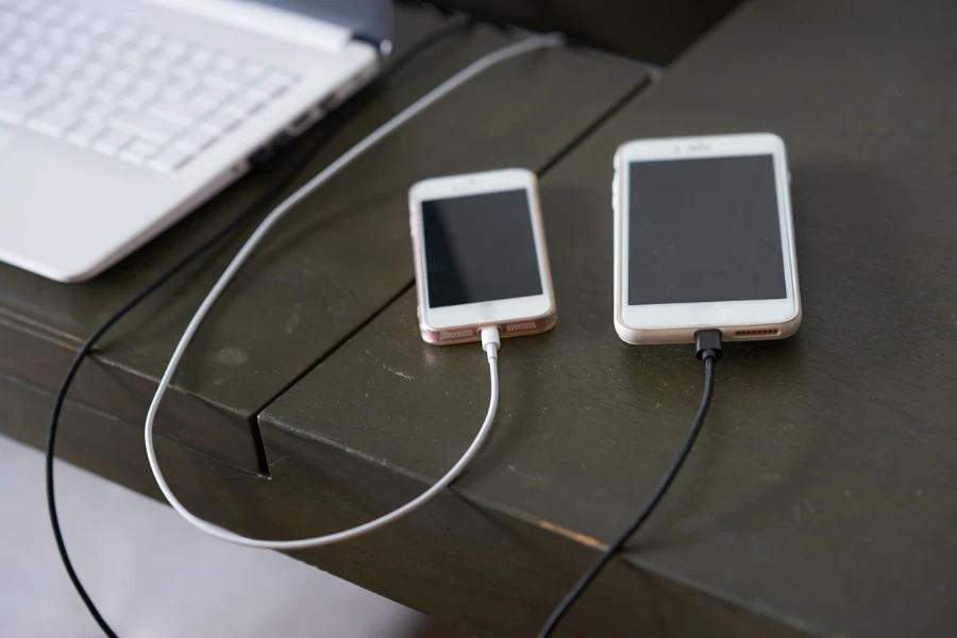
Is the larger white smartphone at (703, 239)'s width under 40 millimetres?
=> nope
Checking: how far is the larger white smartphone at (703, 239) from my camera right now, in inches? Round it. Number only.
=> 29
